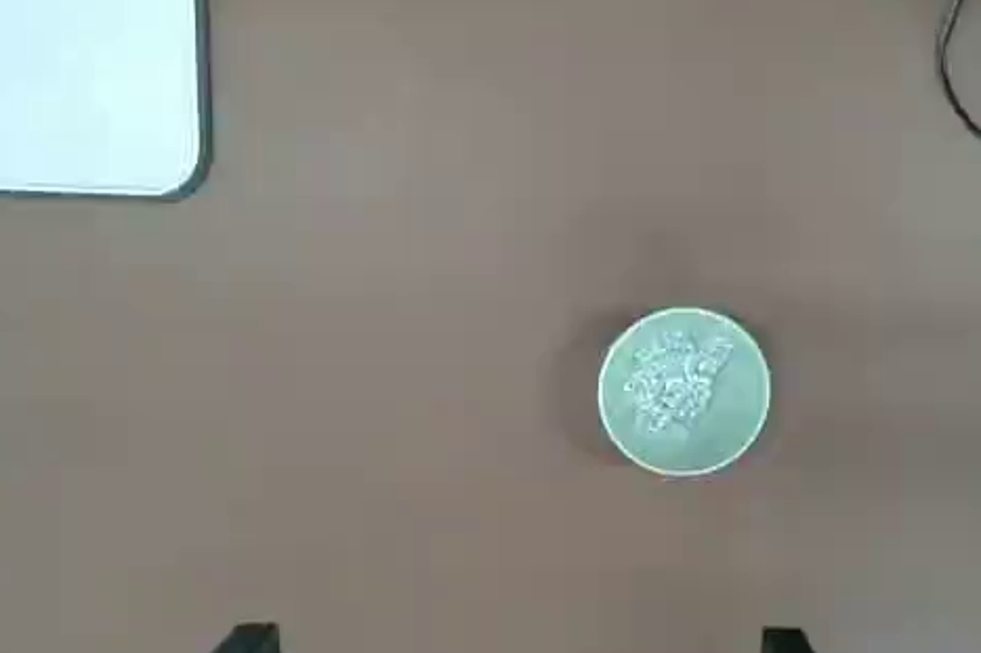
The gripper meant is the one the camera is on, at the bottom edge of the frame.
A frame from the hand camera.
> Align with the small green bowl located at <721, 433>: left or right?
Right.
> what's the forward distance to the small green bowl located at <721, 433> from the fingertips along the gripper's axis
425 millimetres.
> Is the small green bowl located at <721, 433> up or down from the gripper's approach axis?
Down.
